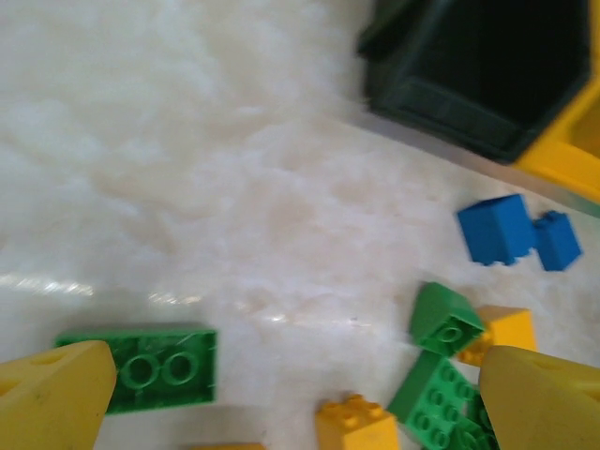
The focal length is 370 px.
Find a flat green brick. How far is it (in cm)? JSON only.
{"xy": [141, 367], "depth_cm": 15.5}
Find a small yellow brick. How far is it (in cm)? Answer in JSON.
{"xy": [356, 423], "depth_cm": 18.5}
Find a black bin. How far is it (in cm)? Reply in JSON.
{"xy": [478, 75], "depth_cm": 28.4}
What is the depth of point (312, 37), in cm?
23.1
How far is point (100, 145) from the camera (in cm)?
17.5
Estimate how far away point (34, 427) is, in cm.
6.7
